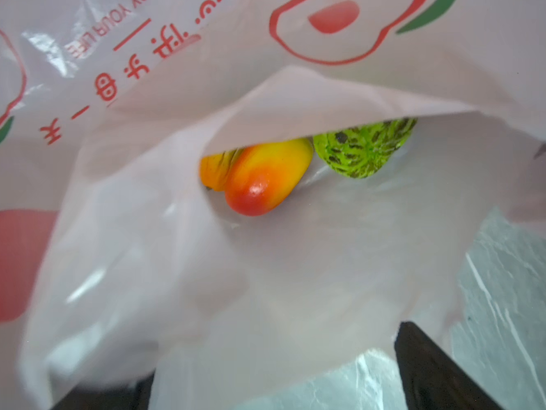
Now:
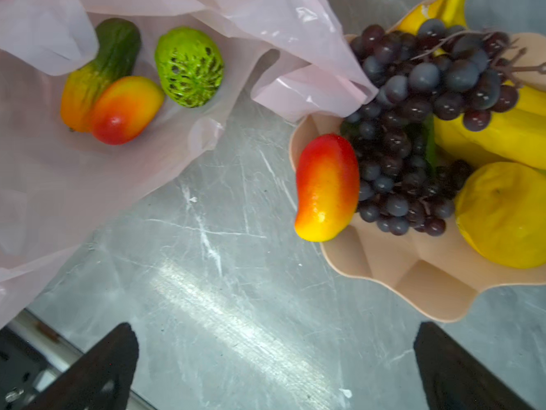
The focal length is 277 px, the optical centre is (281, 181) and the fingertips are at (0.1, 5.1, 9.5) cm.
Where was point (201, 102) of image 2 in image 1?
[371, 172]
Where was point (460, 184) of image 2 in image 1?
out of view
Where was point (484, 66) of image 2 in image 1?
out of view
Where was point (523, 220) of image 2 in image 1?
out of view
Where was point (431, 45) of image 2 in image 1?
out of view
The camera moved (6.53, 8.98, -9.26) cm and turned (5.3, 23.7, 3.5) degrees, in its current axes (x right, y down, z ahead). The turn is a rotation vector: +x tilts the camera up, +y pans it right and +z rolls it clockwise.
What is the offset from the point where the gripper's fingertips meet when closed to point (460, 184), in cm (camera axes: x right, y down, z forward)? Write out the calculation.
In image 1: out of view, so can't triangulate
Estimated depth ≈ 25.7 cm
Right of the camera = (x - centre x) · depth / focal length = (460 - 281) · 25.7 / 277 = 16.6 cm
Down from the camera = (y - centre y) · depth / focal length = (184 - 181) · 25.7 / 277 = 0.3 cm
Offset = (right, down, depth) - fingertips = (16.6, 0.3, 25.7) - (0.1, 5.1, 9.5) = (16.5, -4.8, 16.2) cm
If I closed now, would that point be between the fingertips? no
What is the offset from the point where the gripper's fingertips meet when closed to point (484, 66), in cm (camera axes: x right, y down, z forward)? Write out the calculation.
In image 1: out of view, so can't triangulate
Estimated depth ≈ 17.3 cm
Right of the camera ≈ 12.8 cm
Down from the camera ≈ -6.7 cm
Offset = (right, down, depth) - fingertips = (12.8, -6.7, 17.3) - (0.1, 5.1, 9.5) = (12.7, -11.8, 7.8) cm
If I closed now, would that point be between the fingertips? no
